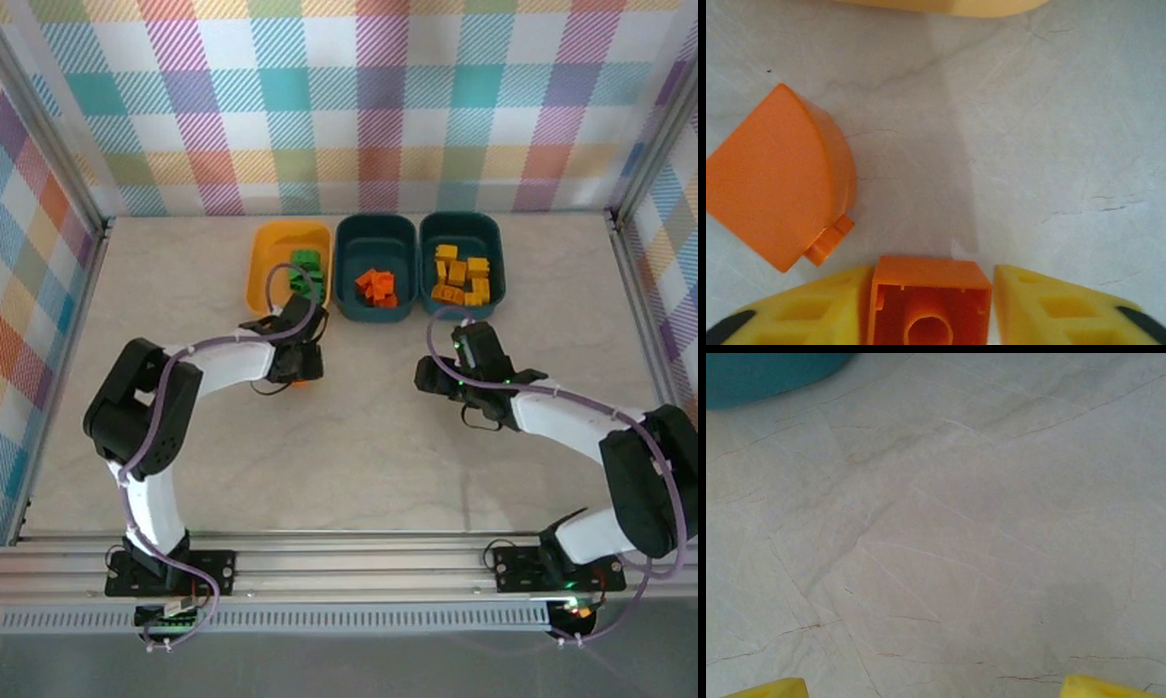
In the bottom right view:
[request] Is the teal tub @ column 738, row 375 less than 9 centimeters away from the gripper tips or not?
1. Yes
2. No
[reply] 2
